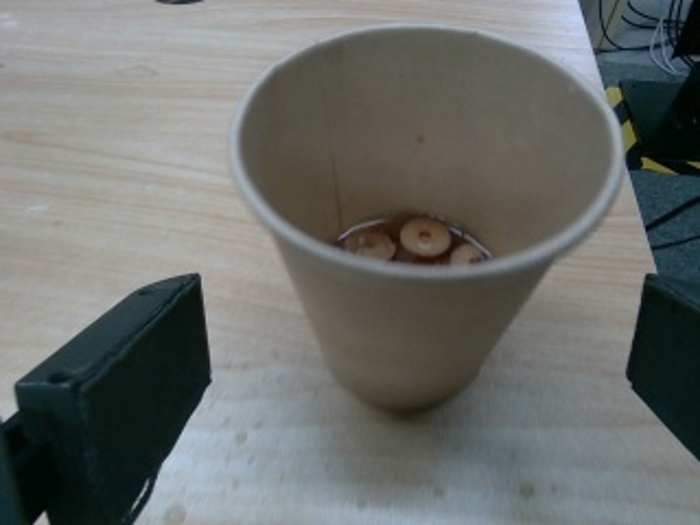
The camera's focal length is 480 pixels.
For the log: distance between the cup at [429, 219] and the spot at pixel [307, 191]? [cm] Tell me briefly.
Approximately 4.3 cm.
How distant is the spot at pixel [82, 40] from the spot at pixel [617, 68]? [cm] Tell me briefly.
Around 139.8 cm, point to point.
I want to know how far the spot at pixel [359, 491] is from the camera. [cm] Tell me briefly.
Approximately 12.8 cm.
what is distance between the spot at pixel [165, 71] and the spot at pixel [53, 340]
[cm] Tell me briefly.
15.7 cm
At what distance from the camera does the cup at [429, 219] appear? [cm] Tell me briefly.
Its depth is about 15.1 cm.
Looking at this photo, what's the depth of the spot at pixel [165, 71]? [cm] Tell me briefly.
The depth is 25.3 cm.
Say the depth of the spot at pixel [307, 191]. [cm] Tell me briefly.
The camera is 13.1 cm from the spot at pixel [307, 191].
